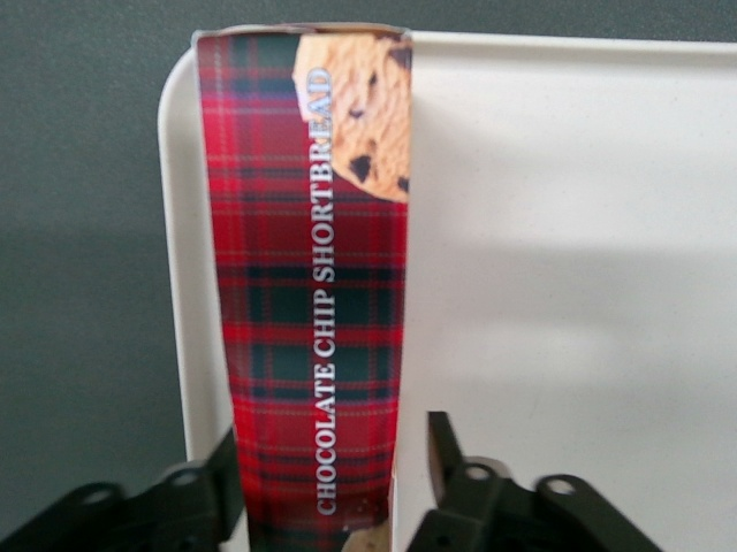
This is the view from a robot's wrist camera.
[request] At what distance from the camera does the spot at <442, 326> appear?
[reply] 18.5 centimeters
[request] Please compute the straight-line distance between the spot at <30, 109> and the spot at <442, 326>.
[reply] 17.7 centimeters
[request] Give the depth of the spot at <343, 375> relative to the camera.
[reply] 10.0 centimeters
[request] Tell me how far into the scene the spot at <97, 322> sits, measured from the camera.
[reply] 18.8 centimeters
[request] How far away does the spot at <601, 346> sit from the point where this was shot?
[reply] 18.7 centimeters
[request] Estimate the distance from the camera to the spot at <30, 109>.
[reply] 16.4 centimeters
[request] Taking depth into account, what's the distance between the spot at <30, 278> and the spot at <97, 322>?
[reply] 3.1 centimeters
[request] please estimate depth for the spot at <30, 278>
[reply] 18.2 centimeters
